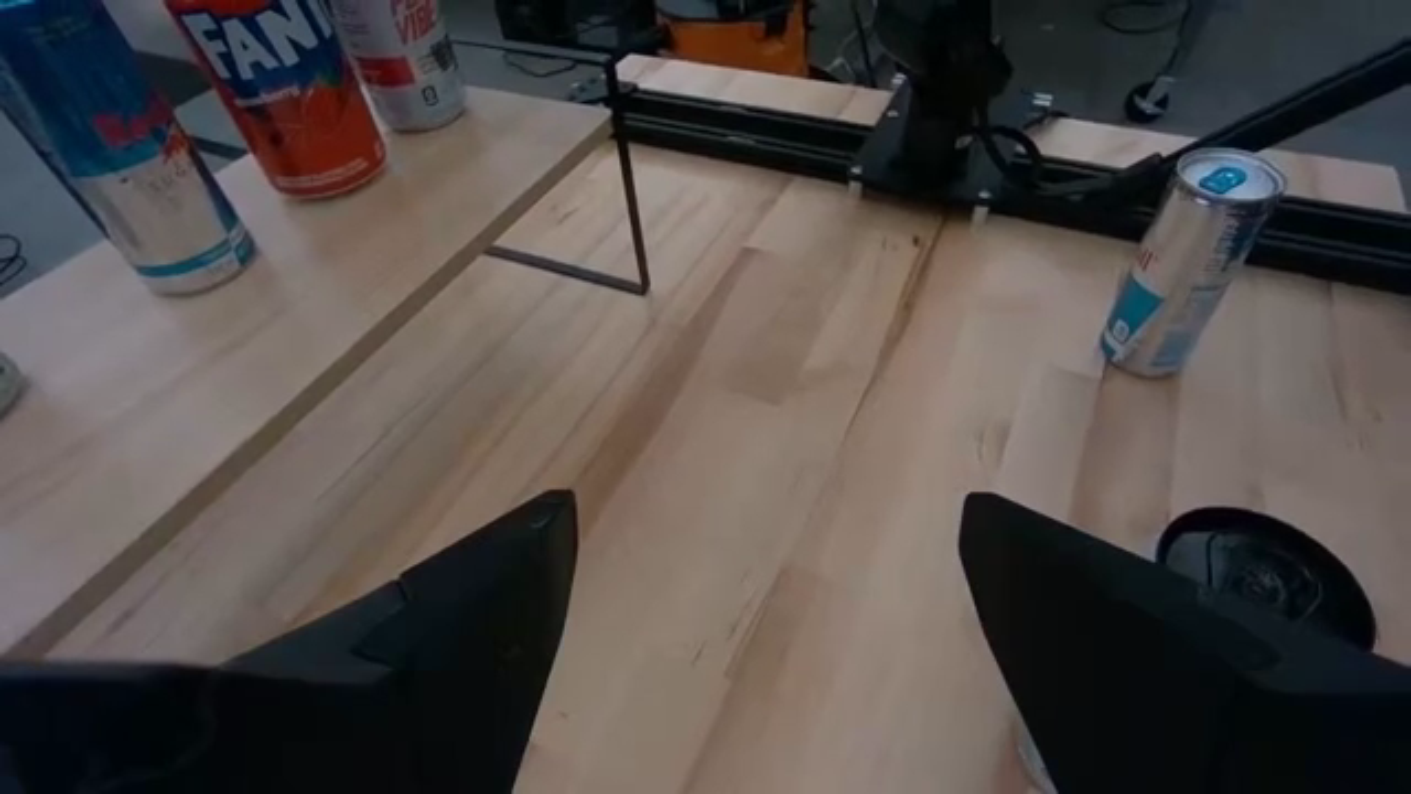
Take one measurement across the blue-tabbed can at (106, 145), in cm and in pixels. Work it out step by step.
Real size ≈ 5.2 cm
Opposite edges: (60, 176), (168, 105)
Apparent size = √((168 − 60)² + (176 − 105)²) = 129 px
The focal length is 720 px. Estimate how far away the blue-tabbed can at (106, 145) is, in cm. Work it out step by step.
Distance = focal length × real size / apparent size = 720 × 5.2 / 129 = 29.0 cm
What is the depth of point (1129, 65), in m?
2.654
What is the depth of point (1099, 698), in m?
0.075
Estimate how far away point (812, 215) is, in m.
0.615
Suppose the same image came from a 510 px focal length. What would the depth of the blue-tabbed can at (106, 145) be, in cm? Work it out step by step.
Distance = focal length × real size / apparent size = 510 × 5.2 / 129 = 20.6 cm
